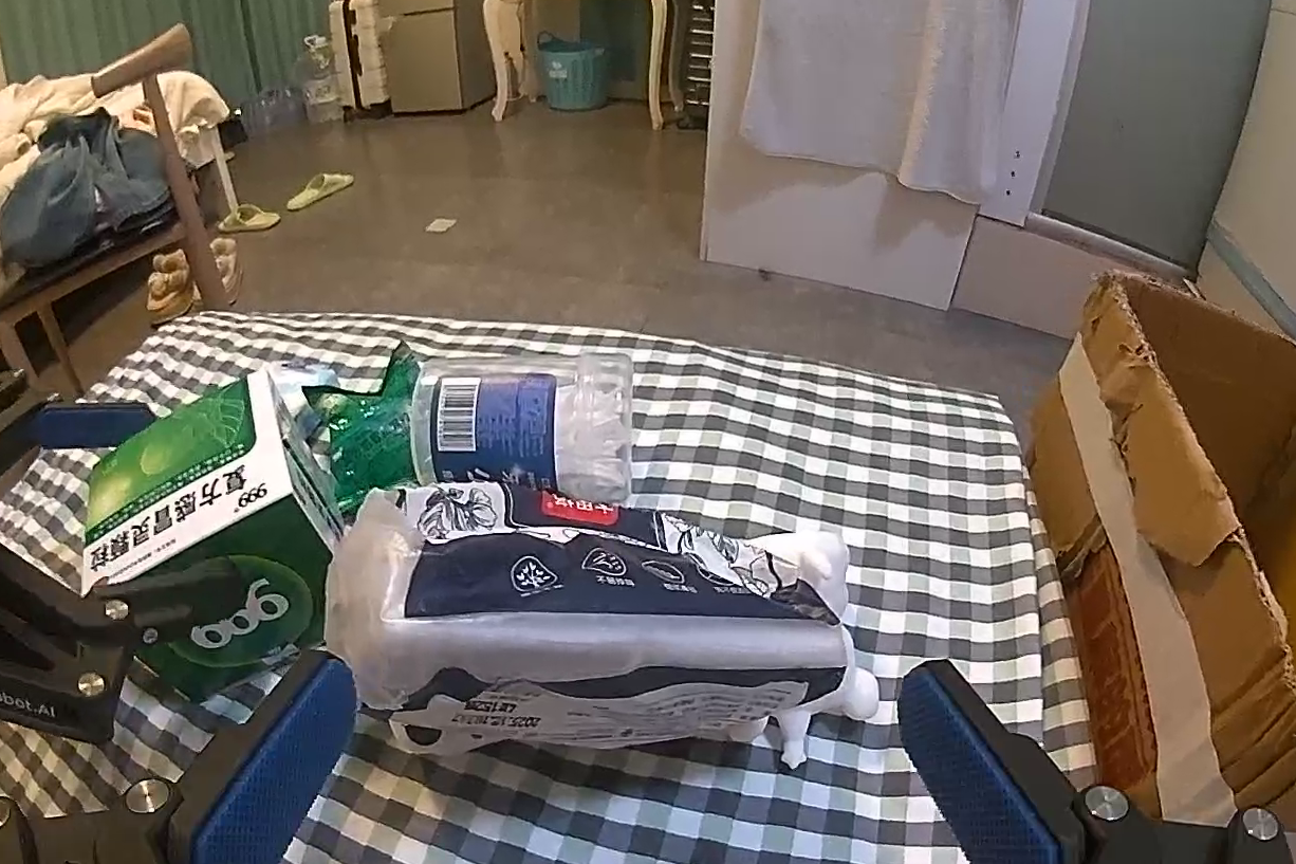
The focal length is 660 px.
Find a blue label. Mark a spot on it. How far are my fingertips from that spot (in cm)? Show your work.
Where the fingertips would meet: pixel (635, 650), depth ≈ 12.9 cm
Blue label: pixel (493, 425), depth ≈ 24.7 cm
Forward = object depth - fingertip depth = 24.7 - 12.9 = 11.8 cm
Right of the fingertips ≈ -5.4 cm
Down from the fingertips ≈ -5.3 cm
Distance = sqrt(forward^2 + right^2 + down^2) = sqrt(11.8^2 + (-5.4)^2 + (-5.3)^2) = 14.0 cm
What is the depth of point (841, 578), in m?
0.20
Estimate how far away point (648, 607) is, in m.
0.15
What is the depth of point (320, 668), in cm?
9.3
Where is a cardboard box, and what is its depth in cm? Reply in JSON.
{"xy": [222, 478], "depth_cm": 17.6}
